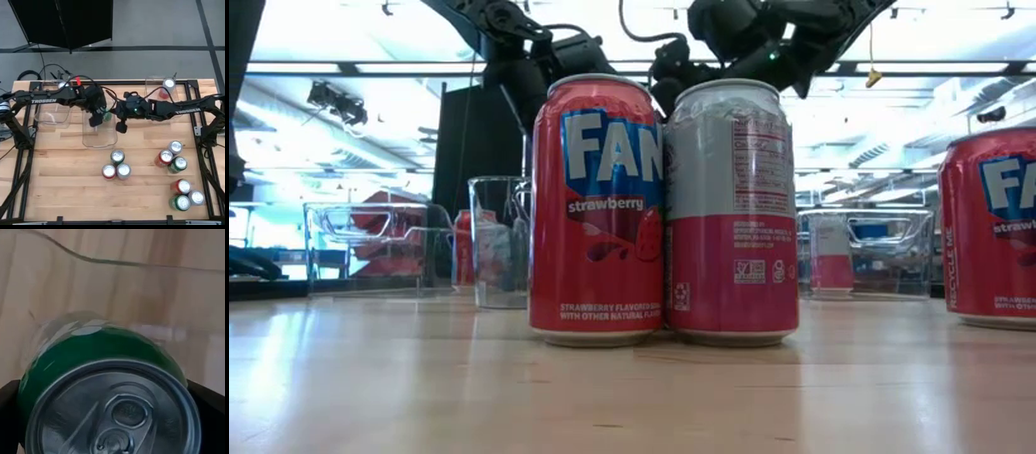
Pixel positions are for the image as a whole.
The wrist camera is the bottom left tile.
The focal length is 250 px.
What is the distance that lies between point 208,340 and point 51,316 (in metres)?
0.131

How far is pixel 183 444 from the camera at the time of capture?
0.081 meters

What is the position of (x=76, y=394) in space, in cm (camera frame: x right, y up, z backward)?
(-1.1, -1.6, -7.4)

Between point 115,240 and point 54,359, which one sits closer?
point 54,359

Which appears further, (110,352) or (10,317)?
(10,317)

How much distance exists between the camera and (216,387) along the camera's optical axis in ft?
0.706

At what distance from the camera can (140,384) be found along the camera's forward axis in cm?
7.7

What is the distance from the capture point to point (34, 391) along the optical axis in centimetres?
7.6

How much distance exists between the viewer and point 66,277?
21.7 cm

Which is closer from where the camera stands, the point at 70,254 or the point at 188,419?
the point at 188,419

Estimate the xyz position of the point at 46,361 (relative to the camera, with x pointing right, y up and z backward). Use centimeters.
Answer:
(-2.2, -0.6, -8.0)

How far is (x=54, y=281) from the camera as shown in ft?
0.707

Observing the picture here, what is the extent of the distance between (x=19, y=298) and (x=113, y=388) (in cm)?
16.4

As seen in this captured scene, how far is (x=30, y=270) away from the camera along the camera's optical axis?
215 mm

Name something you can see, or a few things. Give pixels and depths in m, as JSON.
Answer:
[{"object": "green can", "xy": [110, 404], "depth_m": 0.076}]

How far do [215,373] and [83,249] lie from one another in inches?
5.97

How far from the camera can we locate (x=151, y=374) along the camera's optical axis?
0.078 metres

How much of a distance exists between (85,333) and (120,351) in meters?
0.014
